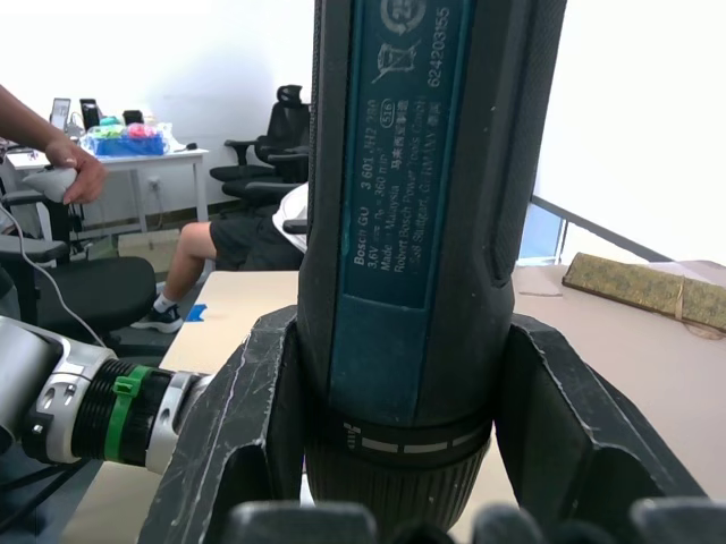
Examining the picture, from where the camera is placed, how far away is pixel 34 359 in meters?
0.269

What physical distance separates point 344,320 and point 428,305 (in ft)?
0.043

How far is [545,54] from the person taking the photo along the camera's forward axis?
60 millimetres

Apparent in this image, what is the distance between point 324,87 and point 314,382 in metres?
0.046

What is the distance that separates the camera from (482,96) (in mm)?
57

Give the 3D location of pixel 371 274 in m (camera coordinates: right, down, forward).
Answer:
(0.001, 0.001, 0.065)

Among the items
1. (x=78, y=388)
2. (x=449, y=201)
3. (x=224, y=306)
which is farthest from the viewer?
(x=224, y=306)

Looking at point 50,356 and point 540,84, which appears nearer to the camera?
point 540,84

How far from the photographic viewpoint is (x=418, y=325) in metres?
0.066

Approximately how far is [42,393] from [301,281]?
0.901 feet

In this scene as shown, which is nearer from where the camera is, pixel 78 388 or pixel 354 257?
pixel 354 257

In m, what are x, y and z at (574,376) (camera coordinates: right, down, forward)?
(0.030, 0.016, 0.066)

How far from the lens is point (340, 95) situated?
6.1 cm

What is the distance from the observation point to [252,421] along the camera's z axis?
0.059 metres

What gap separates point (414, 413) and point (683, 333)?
22.39 inches

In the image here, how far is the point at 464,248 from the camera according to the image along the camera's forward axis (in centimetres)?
6.2

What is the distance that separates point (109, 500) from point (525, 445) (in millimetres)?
308

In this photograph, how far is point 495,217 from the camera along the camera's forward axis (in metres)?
0.063

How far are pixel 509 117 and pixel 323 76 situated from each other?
0.026 m

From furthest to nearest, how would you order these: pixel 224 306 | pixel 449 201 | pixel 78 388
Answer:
pixel 224 306
pixel 78 388
pixel 449 201

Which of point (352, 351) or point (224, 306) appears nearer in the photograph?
point (352, 351)

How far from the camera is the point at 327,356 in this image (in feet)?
0.235

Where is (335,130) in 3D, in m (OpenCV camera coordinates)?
(-0.004, -0.019, 0.062)
